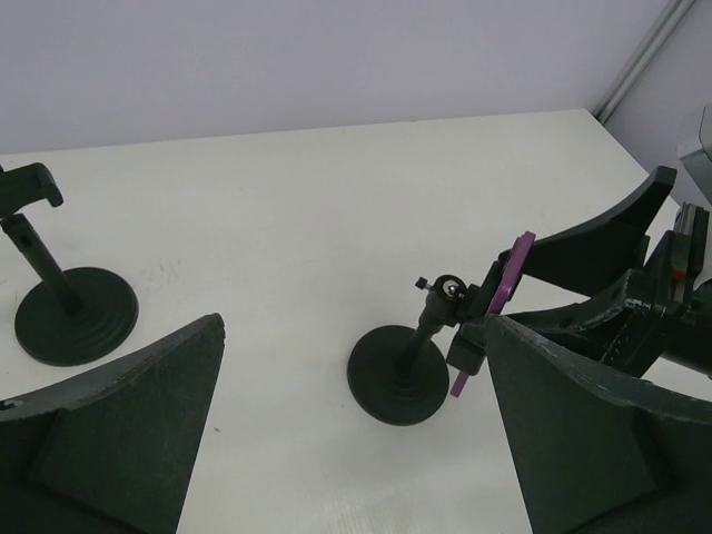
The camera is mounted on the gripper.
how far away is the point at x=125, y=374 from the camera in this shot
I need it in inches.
Approx. 3.6 in
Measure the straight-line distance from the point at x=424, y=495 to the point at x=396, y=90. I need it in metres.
Approx. 0.579 m
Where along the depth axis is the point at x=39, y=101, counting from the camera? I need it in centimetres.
Approx. 52.9 cm
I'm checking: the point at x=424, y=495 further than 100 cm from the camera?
No
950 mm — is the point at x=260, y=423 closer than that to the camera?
Yes
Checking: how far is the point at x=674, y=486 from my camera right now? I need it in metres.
Approx. 0.062 m
